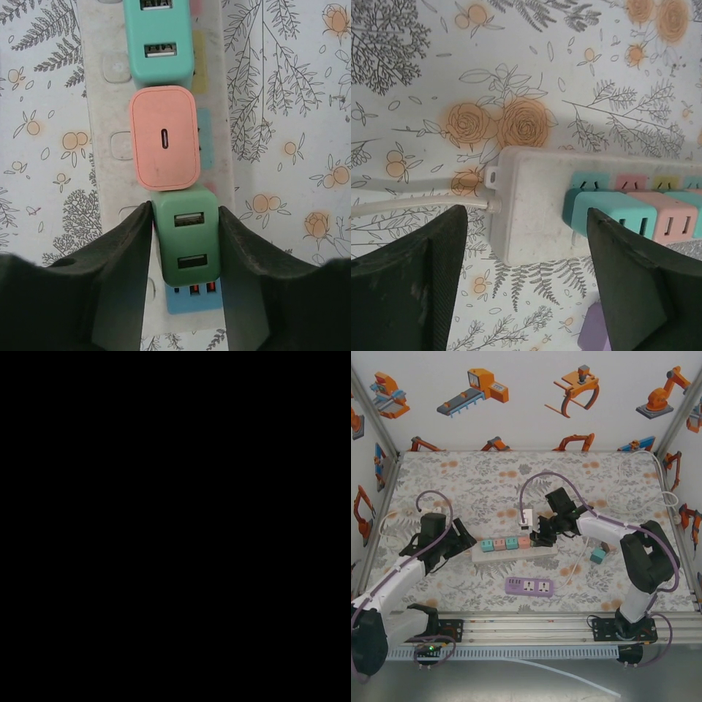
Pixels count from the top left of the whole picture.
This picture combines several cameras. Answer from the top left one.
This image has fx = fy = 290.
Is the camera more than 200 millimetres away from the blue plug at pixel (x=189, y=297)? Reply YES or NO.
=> NO.
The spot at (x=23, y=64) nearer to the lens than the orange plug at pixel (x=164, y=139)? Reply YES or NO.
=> NO.
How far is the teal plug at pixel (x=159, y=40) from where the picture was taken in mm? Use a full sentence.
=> The camera sees the teal plug at pixel (x=159, y=40) at a depth of 110 millimetres.
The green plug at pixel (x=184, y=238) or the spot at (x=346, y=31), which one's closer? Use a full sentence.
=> Comparing the spot at (x=346, y=31) with the green plug at pixel (x=184, y=238), the nearer to the camera is the green plug at pixel (x=184, y=238).
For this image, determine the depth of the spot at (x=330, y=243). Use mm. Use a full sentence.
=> The range from the camera to the spot at (x=330, y=243) is 201 millimetres.
